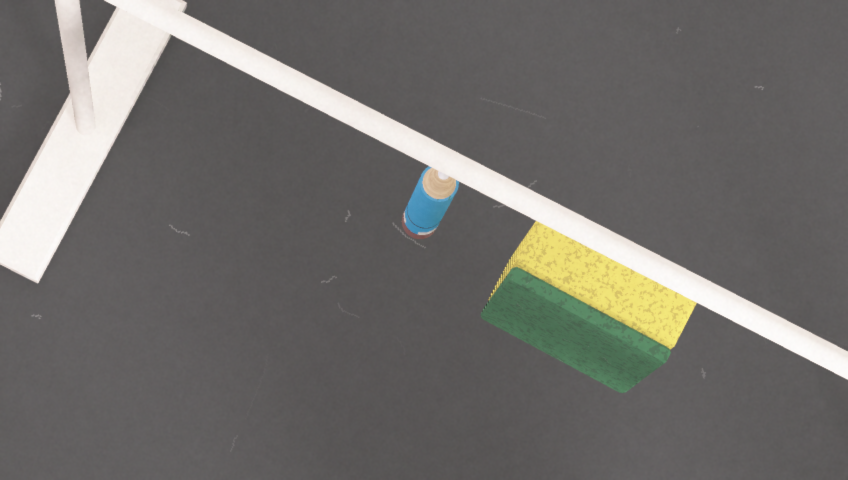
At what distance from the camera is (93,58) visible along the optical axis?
4.488 feet

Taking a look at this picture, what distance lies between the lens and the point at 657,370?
4.525 ft

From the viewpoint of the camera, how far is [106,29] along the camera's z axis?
137.2cm

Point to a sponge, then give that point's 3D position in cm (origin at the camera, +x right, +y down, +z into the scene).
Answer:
(586, 309), at (6.4, 2.7, 107.9)

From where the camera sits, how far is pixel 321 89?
3.488 ft

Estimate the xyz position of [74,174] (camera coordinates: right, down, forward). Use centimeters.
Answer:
(-17.4, -3.3, 135.7)

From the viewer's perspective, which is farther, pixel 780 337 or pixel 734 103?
pixel 734 103

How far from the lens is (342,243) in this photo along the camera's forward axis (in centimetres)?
137.6

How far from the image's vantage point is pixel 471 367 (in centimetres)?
137.1

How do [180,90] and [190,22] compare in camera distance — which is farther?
[180,90]

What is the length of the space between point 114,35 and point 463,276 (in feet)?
0.699

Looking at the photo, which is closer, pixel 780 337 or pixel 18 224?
pixel 780 337

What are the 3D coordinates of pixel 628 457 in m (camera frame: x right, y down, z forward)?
(0.103, 0.109, 1.371)

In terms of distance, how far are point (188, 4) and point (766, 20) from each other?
29.8 cm

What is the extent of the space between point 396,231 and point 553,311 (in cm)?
29.4

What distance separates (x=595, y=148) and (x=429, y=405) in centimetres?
15.8

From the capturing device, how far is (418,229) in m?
1.173

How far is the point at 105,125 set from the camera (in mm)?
1363
